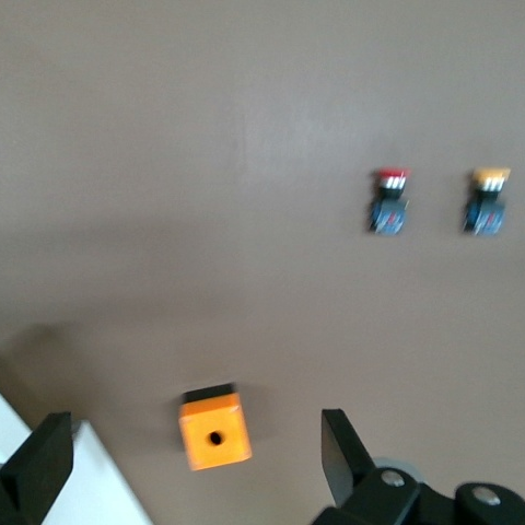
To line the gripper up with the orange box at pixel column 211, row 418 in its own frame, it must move 17 cm down.
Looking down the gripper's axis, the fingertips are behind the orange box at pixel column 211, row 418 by 34 cm.
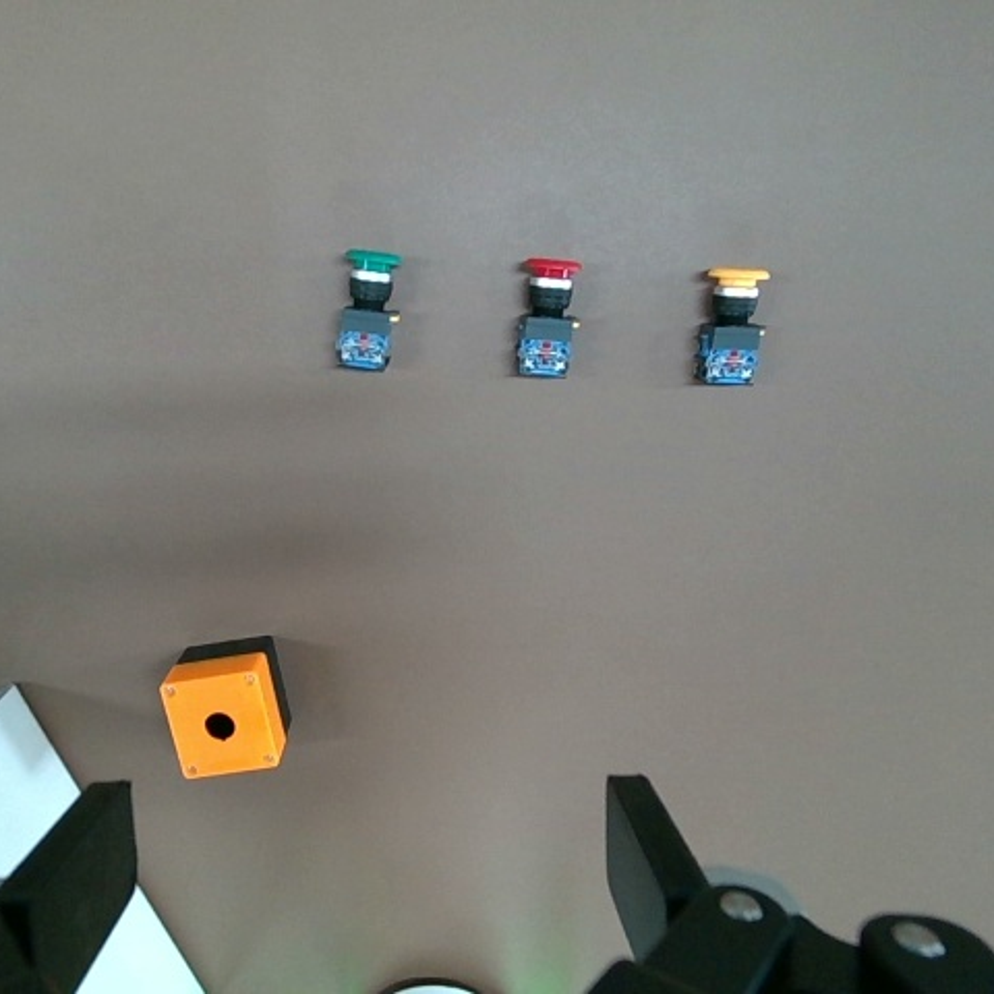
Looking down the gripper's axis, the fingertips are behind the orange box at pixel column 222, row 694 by 39 cm.
